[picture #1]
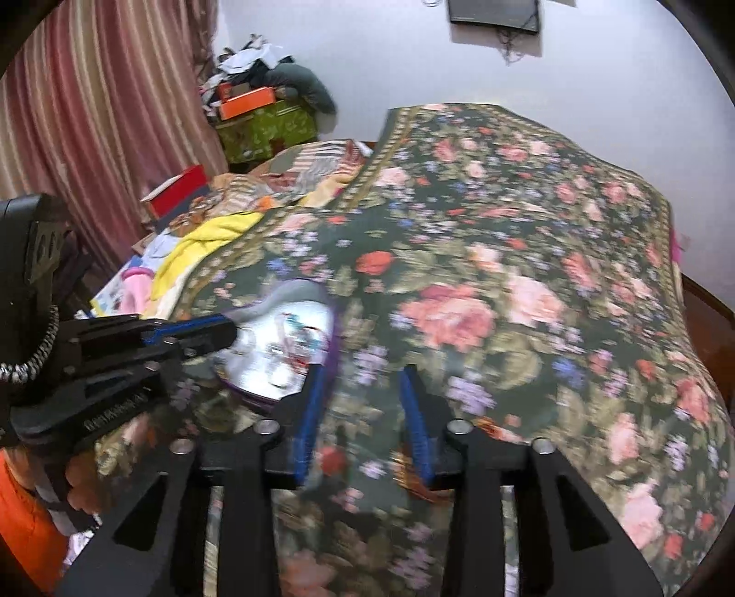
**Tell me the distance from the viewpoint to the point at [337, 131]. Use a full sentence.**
The range from the camera to the point at [337, 131] is 1.467m.

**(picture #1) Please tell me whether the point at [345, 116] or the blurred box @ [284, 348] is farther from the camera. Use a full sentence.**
Of the point at [345, 116] and the blurred box @ [284, 348], the more remote from the camera is the point at [345, 116].

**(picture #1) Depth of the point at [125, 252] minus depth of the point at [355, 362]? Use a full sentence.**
Along the optical axis, the point at [125, 252] is offset behind the point at [355, 362] by 0.979m.

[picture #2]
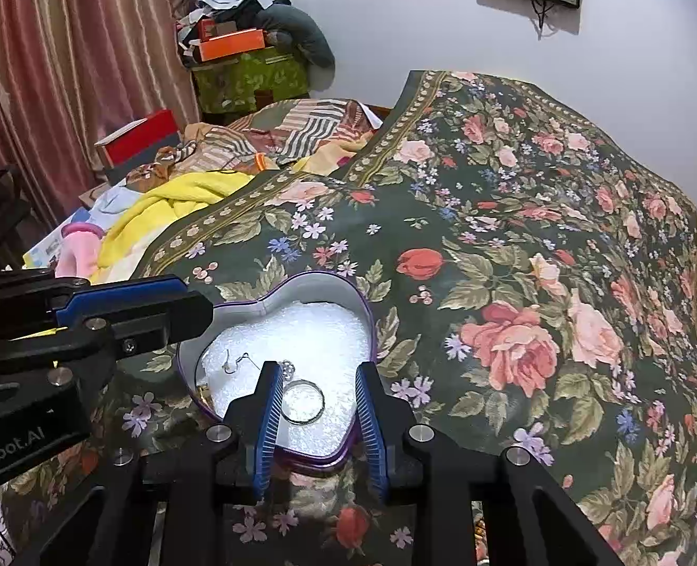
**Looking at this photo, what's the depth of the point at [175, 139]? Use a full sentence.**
The estimated depth of the point at [175, 139] from the camera is 0.900m.

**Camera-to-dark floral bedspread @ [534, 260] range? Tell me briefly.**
The dark floral bedspread @ [534, 260] is at a depth of 0.199m.

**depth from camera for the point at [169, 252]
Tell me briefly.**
The camera is separated from the point at [169, 252] by 0.227m.

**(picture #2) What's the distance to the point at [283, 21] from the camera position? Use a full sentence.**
From where the picture was taken, the point at [283, 21] is about 1.037m away.

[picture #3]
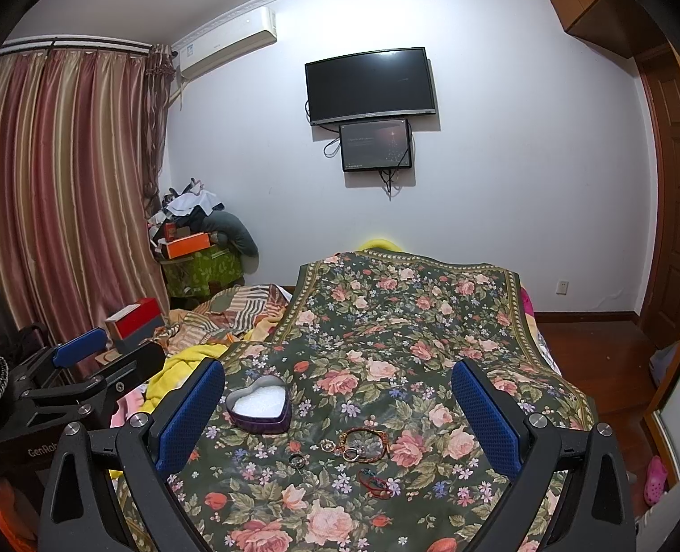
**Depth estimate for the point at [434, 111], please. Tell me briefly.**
The point at [434, 111] sits 1.214m from the camera.

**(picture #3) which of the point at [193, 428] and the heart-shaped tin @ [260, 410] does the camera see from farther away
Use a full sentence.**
Of the point at [193, 428] and the heart-shaped tin @ [260, 410], the more remote from the camera is the heart-shaped tin @ [260, 410].

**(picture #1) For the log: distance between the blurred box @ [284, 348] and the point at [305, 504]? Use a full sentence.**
Between the blurred box @ [284, 348] and the point at [305, 504], the distance is 0.102m.

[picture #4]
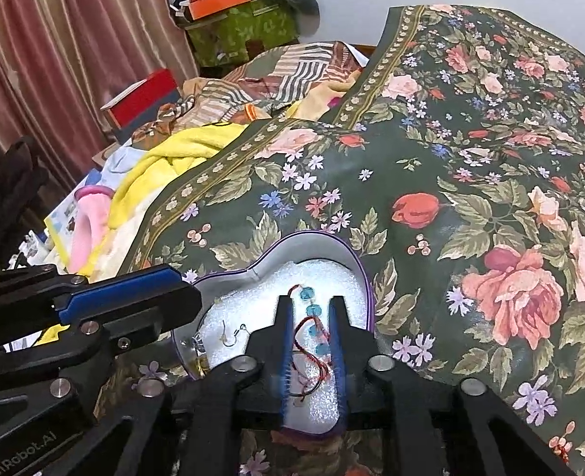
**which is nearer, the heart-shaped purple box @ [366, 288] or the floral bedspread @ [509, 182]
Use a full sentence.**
Comparing the heart-shaped purple box @ [366, 288] and the floral bedspread @ [509, 182], the smaller distance from the camera belongs to the heart-shaped purple box.

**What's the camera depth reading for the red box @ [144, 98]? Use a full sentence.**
The range from the camera to the red box @ [144, 98] is 0.873m.

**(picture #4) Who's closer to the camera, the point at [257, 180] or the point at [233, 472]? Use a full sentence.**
Between the point at [257, 180] and the point at [233, 472], the one closer to the camera is the point at [233, 472].

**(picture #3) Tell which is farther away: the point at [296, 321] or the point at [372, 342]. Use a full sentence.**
Of the two, the point at [296, 321] and the point at [372, 342], the farther is the point at [296, 321].

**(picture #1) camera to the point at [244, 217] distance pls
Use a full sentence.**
In camera coordinates, the point at [244, 217] has a depth of 0.437m.

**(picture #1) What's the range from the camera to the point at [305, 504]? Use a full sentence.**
The range from the camera to the point at [305, 504] is 0.134m.

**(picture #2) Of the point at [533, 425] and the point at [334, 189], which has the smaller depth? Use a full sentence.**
Between the point at [533, 425] and the point at [334, 189], the lens is nearest to the point at [533, 425].

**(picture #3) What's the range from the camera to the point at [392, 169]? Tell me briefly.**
The camera is separated from the point at [392, 169] by 1.411m.

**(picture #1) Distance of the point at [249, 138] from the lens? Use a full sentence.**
The camera sees the point at [249, 138] at a depth of 1.241m.

